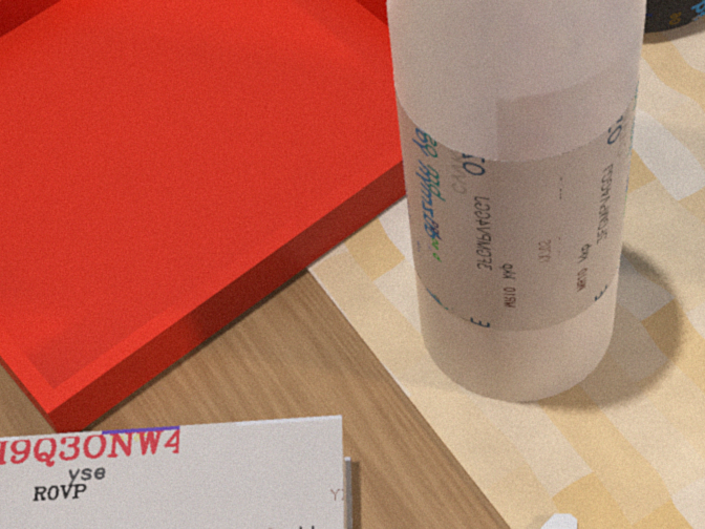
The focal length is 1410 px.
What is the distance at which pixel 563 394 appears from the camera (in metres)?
0.424

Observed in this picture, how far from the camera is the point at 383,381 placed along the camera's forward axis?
1.425ft

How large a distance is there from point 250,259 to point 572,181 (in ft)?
0.437

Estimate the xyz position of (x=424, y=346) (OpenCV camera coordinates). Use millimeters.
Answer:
(22, 26, 438)

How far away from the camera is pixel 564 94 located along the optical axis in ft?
1.027

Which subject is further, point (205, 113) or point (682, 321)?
point (205, 113)

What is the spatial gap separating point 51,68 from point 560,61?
263 millimetres

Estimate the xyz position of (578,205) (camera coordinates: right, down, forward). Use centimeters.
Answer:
(5.6, -1.5, 34.9)

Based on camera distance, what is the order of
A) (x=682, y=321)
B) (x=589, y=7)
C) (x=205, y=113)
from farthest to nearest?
1. (x=205, y=113)
2. (x=682, y=321)
3. (x=589, y=7)

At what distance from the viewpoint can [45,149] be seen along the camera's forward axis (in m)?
0.495

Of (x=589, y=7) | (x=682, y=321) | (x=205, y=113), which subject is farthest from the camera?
(x=205, y=113)

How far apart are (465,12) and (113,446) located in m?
0.170

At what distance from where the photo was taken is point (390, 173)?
1.503 feet

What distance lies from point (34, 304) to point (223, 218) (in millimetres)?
68

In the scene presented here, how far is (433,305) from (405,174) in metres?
0.049

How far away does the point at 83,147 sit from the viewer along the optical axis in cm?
49.4

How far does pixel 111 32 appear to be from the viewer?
525 mm

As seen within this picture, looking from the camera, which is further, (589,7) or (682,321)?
(682,321)

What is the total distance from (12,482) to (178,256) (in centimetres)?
10.0

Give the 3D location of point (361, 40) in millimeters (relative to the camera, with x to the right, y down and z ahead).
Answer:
(3, -81, 511)

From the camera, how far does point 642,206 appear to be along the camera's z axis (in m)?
0.460

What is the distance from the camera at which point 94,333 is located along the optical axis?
0.449 metres

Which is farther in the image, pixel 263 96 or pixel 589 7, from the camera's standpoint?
pixel 263 96
